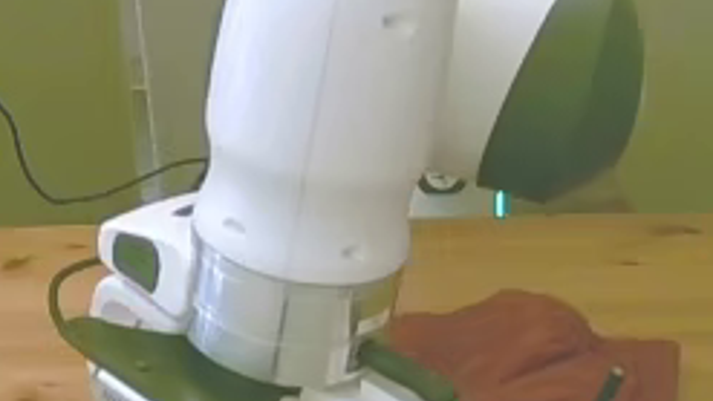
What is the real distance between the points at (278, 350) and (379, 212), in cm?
6.6
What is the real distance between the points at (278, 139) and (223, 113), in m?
0.03
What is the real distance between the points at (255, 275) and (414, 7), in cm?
11.3
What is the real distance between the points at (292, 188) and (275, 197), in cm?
0.9
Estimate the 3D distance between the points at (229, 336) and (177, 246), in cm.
4.6
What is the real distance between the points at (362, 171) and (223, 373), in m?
0.11
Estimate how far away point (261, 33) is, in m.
0.39
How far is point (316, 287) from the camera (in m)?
0.43
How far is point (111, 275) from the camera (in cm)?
51.1
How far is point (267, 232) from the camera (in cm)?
41.9
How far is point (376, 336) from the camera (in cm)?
45.6
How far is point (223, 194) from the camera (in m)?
0.43
